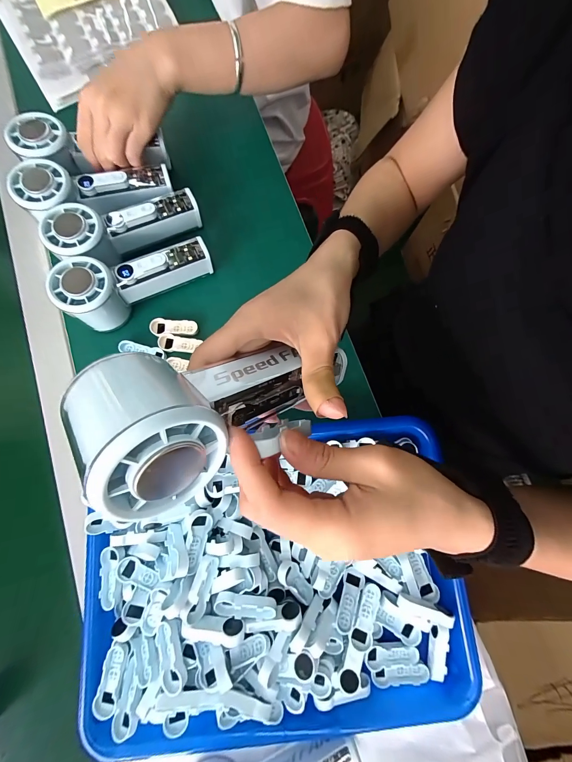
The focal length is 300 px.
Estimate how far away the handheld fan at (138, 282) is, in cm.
30.7
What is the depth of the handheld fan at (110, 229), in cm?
32.5
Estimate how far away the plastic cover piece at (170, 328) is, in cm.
33.1
